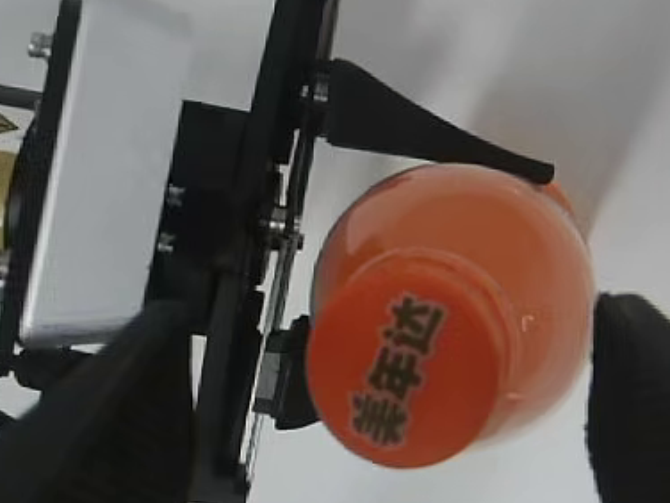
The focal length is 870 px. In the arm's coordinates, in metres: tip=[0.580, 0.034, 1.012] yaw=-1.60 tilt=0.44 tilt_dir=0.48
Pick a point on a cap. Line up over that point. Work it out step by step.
Cap: at (405, 370)
Where the gripper would land: (403, 357)
Error right in the picture ≈ 0.000 m
Error up in the picture ≈ -0.002 m
Picture right, in the arm's axes = (cos(yaw), sin(yaw)) = (cos(-1.60), sin(-1.60)) = (-0.029, -1.000)
Picture up, in the arm's axes = (-sin(yaw), cos(yaw)) = (1.000, -0.029)
Move = error right × picture right + error up × picture up = 0.000 × (-0.029, -1.000) + (-0.002) × (1.000, -0.029) = (-0.002, 0.000) m
Goal = tip + move = (0.580, 0.034) + (-0.002, 0.000) = (0.578, 0.034) m
Distance to move = √((-0.002)² + 0.000²) = 0.002 m
Lined up before the move (within 0.02 m)? 0.002 < 0.02, so yes
